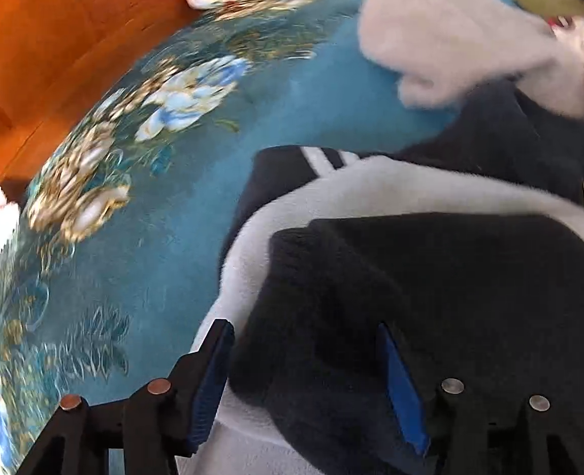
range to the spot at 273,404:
109 mm
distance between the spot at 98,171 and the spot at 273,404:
406 mm
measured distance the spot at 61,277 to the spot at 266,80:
330 mm
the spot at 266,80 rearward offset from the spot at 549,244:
235 mm
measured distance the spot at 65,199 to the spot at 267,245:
388 mm
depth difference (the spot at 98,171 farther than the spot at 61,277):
101 mm
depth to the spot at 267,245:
145 mm
